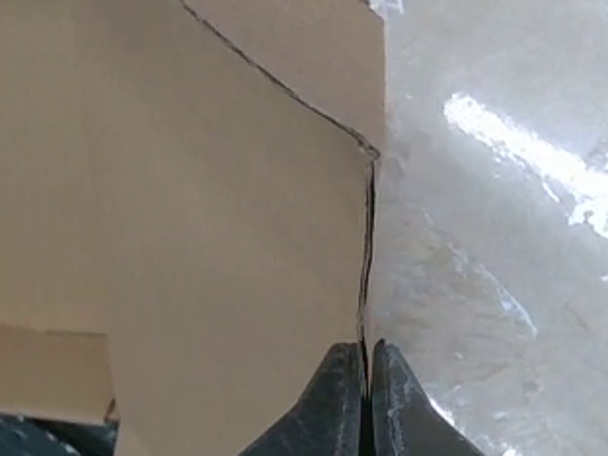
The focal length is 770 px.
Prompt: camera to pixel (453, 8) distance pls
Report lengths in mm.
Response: 414 millimeters

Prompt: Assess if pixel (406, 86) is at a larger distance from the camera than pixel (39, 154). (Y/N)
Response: Y

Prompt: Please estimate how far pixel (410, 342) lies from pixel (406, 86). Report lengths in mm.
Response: 141 millimeters

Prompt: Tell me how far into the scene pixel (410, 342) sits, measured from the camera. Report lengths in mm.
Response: 424 millimeters

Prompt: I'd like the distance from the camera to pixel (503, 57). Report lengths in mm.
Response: 410 millimeters

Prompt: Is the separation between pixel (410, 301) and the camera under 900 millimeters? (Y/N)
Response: Y

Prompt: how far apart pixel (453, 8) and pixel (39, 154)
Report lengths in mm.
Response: 225 millimeters

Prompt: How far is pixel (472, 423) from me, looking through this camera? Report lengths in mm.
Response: 417 millimeters

